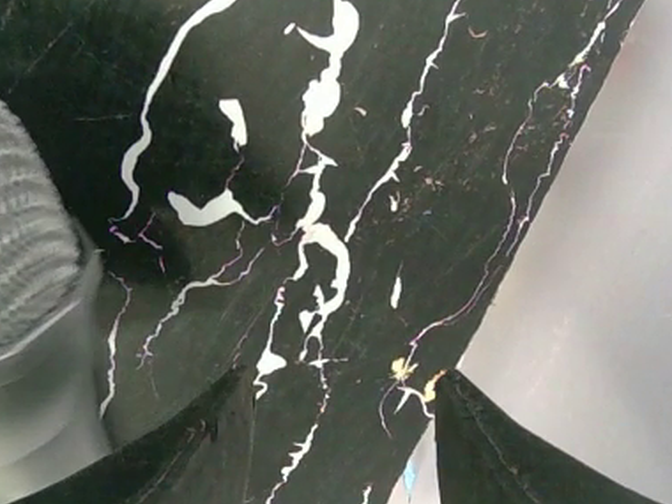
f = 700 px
Estimate depth: the spot at pixel [425, 471]. [centimetres] Use a full sentence. The distance from the camera to the spot at pixel [425, 471] is 24.3 cm.
If you measured straight from the spot at pixel [329, 36] to the spot at pixel [425, 471] with a ruler, what would you get, in centimetres? Use a full sentence. A straight line from the spot at pixel [329, 36] to the spot at pixel [425, 471] would be 15.9 cm long.
Work out how far the spot at pixel [59, 32] is from the camera's viewpoint. [centimetres] Use a full sentence. The camera sees the spot at pixel [59, 32] at a depth of 12.6 cm.
Of the spot at pixel [503, 405] and the spot at pixel [273, 354], is the latter farther from the camera? No.
Distance from camera: which is greater, the spot at pixel [329, 36] or the spot at pixel [565, 160]? Use a full sentence. Between the spot at pixel [329, 36] and the spot at pixel [565, 160], the object deeper in the scene is the spot at pixel [565, 160].
